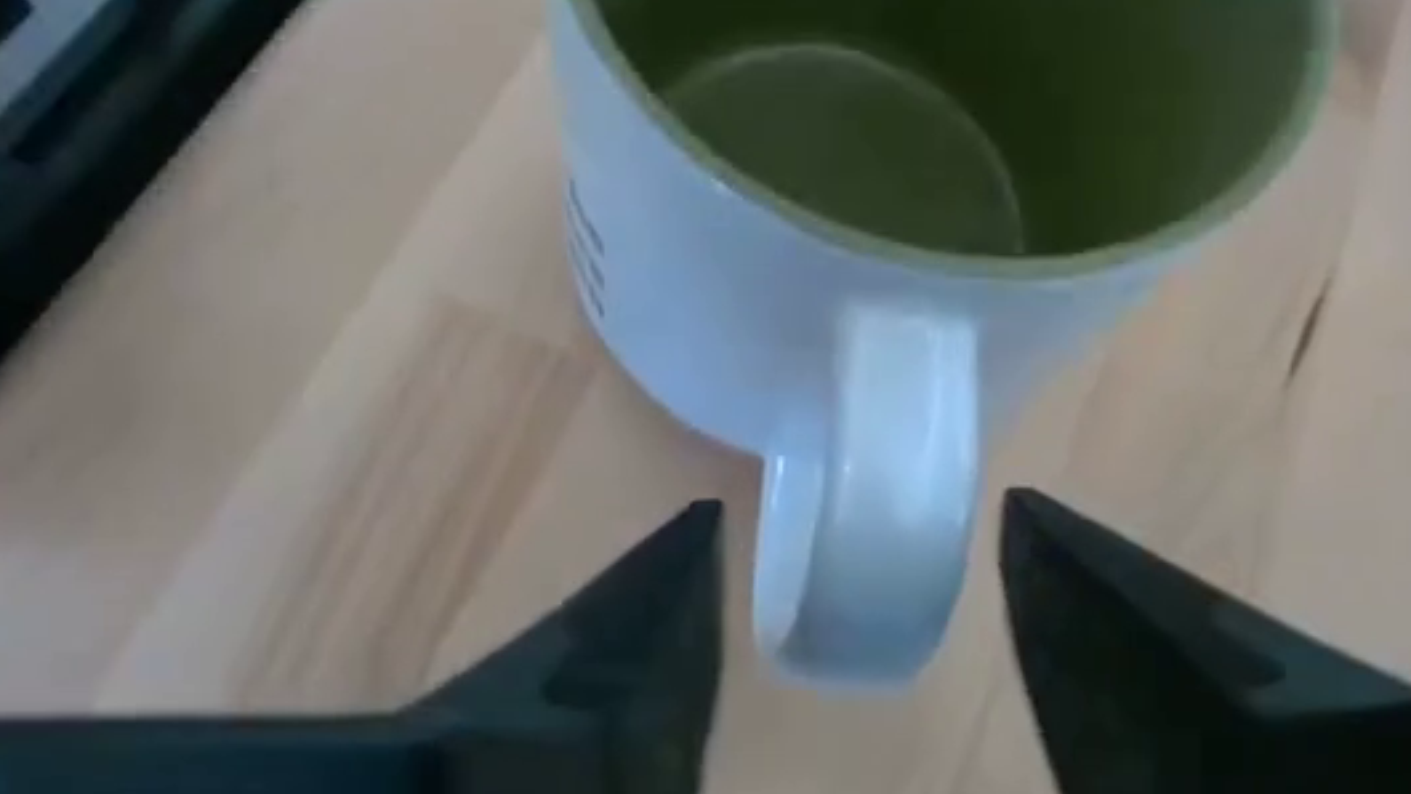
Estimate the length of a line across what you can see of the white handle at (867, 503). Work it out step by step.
Real size ≈ 4.2 cm
Endpoints: (849, 687), (887, 308)
Size in the image = √((887 - 849)² + (687 - 308)²) = 381 px
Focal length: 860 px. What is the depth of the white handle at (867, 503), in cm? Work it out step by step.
Distance = focal length × real size / size in the image = 860 × 4.2 / 381 = 9.5 cm
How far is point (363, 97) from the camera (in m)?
0.178
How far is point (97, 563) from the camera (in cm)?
14.4
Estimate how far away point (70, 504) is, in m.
0.146
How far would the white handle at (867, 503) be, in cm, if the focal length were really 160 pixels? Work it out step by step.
Distance = focal length × real size / size in the image = 160 × 4.2 / 381 = 1.8 cm
